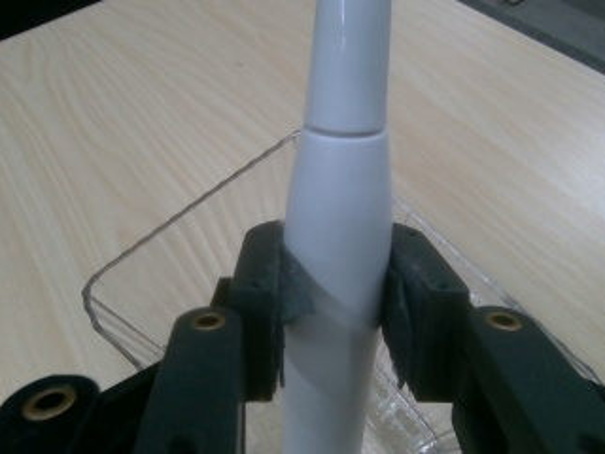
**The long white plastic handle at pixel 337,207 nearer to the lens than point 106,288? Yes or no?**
Yes.

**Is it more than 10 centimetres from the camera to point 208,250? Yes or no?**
Yes.

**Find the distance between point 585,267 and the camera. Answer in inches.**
9.1 inches.

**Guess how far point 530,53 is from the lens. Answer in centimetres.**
33.3 centimetres.

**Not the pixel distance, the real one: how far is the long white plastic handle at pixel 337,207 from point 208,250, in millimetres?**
180 millimetres.

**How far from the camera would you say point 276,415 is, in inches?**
7.8 inches.

